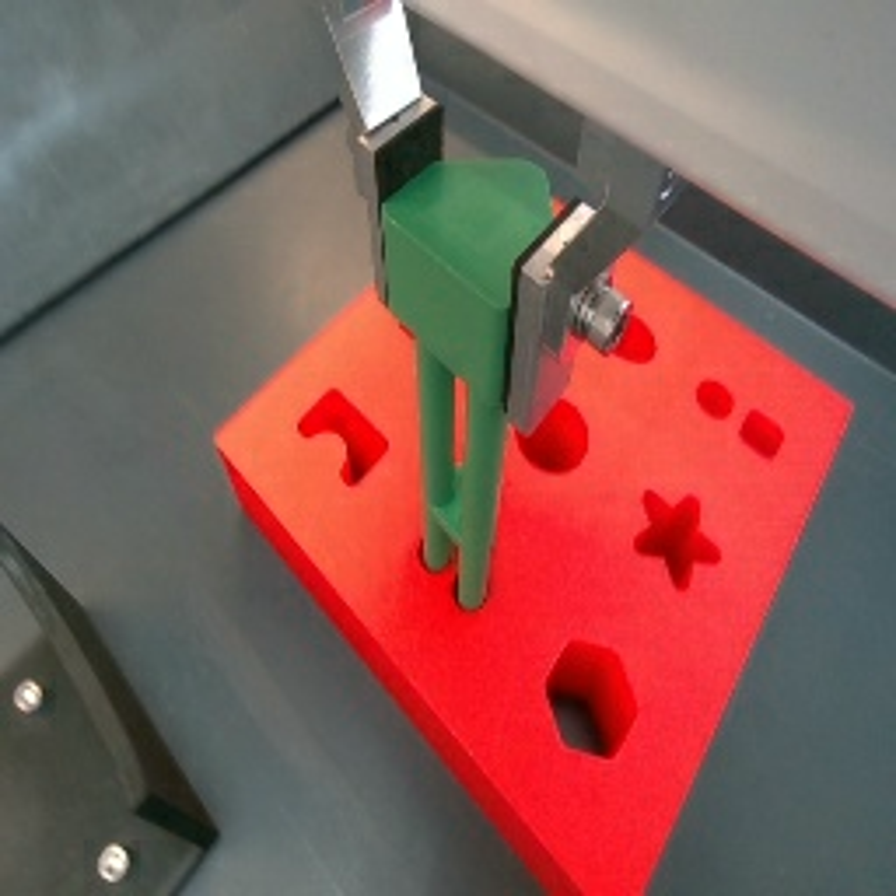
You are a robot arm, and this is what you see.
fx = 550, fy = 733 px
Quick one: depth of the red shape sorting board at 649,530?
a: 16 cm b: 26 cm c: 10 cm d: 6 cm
b

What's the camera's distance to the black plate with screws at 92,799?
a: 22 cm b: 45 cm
a

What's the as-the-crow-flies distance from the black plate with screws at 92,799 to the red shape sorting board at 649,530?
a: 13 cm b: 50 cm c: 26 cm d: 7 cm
c

